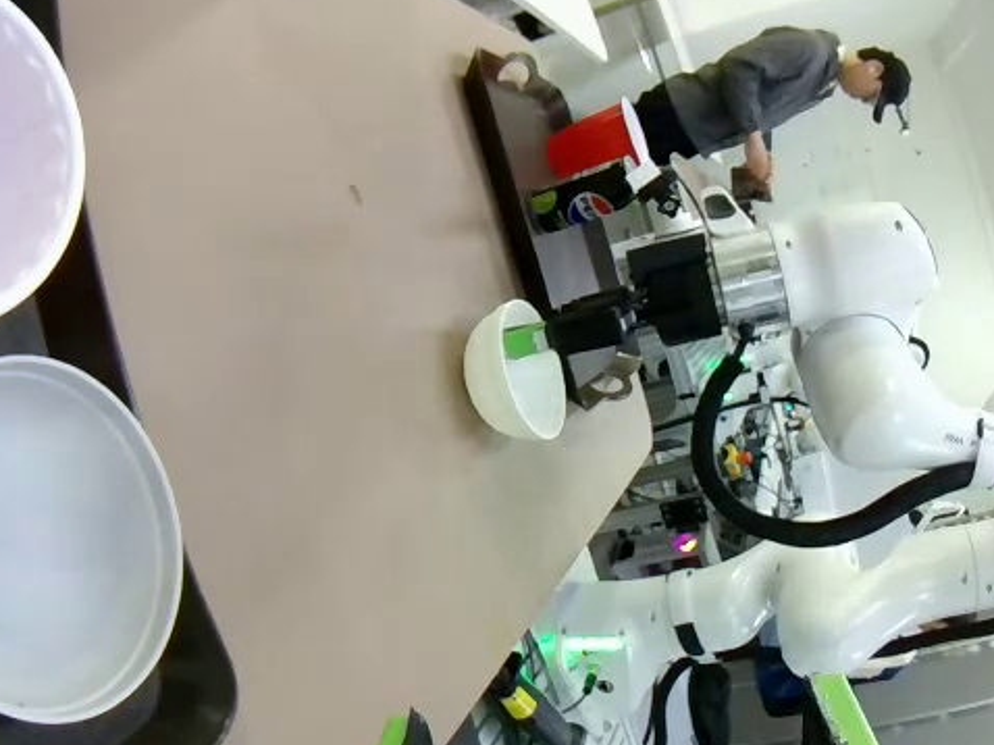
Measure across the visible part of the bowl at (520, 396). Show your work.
Physical size: about 10.5 cm
Edge pixels: (487, 318), (542, 439)
Size in the image = sqrt((542 - 487)^2 + (439 - 318)^2) = 133 px
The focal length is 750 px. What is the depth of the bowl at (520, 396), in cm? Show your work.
Depth = focal length * physical size / size in the image = 750 * 10.5 / 133 = 59.2 cm
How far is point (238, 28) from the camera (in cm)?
40.8
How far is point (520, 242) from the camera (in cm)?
75.4
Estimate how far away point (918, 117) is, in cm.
366.0
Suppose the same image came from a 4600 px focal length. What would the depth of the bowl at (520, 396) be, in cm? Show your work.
Depth = focal length * physical size / size in the image = 4600 * 10.5 / 133 = 363.2 cm
